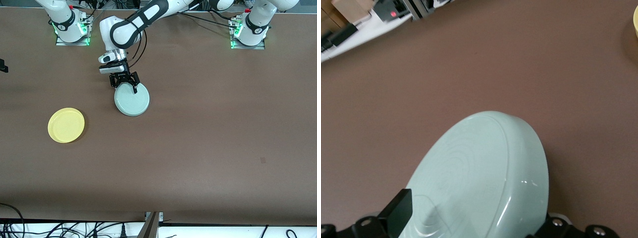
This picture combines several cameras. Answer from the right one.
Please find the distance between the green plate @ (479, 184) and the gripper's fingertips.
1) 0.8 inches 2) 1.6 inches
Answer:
2)
